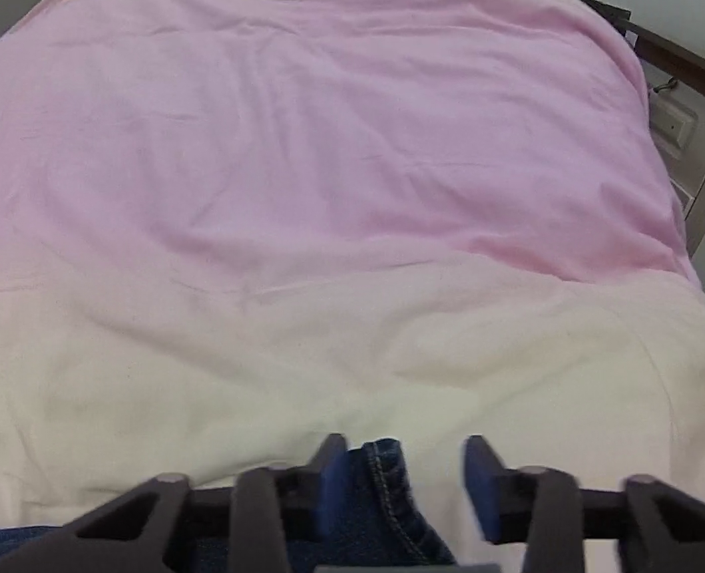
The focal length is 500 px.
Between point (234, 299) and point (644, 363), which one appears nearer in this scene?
point (644, 363)

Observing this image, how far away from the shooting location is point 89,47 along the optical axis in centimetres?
38.4

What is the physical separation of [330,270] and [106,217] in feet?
0.493

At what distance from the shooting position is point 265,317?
26.8cm

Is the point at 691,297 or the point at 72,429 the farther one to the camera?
the point at 691,297

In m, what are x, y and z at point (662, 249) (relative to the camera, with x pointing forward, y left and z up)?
(0.325, -0.233, 0.032)

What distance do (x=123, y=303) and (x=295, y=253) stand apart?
0.347 ft

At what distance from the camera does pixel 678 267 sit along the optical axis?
0.327 meters

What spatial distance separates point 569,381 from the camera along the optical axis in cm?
22.6

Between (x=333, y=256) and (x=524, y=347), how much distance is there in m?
0.123

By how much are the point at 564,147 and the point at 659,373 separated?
19.0cm

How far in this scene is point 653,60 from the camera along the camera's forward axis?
29.69 inches

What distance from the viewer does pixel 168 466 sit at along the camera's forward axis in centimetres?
19.4

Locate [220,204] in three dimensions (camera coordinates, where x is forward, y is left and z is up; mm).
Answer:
(313, 86, 54)

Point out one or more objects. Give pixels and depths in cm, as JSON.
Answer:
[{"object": "duvet", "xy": [280, 180], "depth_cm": 32.8}]

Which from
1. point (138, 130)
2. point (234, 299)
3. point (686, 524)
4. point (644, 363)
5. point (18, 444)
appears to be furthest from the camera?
point (138, 130)

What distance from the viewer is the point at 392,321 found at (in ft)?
0.889

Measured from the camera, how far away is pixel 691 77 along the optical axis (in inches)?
26.34
